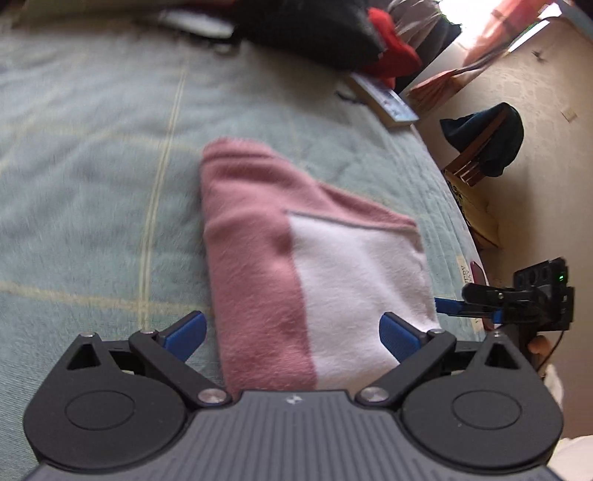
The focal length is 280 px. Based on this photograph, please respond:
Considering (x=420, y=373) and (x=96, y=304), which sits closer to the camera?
(x=420, y=373)

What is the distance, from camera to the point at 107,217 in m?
0.17

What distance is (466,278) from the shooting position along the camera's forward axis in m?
0.49

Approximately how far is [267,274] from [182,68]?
322mm

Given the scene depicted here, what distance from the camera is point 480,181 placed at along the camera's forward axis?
54.25 inches

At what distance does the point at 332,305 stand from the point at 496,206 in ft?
5.35

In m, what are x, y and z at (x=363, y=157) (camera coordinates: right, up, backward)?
(0.114, 0.153, -0.428)

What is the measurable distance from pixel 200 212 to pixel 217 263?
55 mm

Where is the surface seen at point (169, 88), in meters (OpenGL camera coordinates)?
(-0.149, 0.195, -0.268)

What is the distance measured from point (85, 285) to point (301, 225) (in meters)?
0.17

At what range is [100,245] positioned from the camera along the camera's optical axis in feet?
0.53

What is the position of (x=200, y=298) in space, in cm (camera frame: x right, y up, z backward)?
(-6.6, -3.4, -18.7)

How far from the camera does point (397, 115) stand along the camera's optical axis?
64.6 cm

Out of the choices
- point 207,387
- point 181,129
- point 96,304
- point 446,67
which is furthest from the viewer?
point 446,67

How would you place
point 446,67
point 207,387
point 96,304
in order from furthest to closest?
point 446,67, point 96,304, point 207,387

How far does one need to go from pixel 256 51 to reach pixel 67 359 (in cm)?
56.7

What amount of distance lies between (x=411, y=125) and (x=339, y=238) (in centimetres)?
76.8

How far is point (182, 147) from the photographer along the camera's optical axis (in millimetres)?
239

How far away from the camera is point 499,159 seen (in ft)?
3.33

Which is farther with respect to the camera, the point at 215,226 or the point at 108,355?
the point at 215,226

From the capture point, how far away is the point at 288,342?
0.560 ft

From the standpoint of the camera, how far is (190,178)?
0.748 ft

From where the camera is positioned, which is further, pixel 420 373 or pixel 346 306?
pixel 346 306
